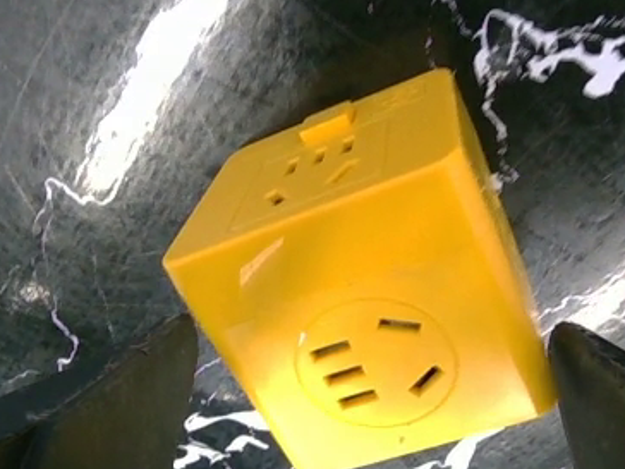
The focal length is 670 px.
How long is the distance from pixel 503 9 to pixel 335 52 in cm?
4.0

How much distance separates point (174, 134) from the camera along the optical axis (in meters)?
0.176

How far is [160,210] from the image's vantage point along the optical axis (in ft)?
0.612

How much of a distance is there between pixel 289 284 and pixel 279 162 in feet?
0.119

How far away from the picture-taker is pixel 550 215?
0.171 m

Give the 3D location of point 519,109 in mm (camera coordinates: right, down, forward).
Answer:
(50, -30, 159)

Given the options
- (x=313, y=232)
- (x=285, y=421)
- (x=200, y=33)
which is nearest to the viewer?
(x=313, y=232)

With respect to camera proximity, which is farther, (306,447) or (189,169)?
(189,169)

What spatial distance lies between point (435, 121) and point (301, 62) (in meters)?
0.049

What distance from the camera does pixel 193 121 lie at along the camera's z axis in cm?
17.3

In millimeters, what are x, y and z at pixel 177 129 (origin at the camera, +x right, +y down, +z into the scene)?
(-34, -26, 175)

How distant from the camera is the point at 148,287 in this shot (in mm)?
199

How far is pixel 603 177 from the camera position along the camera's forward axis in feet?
0.538

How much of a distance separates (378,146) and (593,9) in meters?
0.065

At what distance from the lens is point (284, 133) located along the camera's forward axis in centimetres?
16.7

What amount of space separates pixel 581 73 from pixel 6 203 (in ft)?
0.508

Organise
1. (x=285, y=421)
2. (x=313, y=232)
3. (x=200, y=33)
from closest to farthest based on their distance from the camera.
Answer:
(x=313, y=232) → (x=285, y=421) → (x=200, y=33)

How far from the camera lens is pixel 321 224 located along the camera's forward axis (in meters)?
0.114

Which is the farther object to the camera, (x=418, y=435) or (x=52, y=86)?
(x=52, y=86)

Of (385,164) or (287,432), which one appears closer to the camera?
(385,164)

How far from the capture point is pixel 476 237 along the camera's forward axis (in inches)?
4.38

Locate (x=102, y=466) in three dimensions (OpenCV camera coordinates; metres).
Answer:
(-0.032, 0.036, 0.105)

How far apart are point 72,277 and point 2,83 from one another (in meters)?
0.057
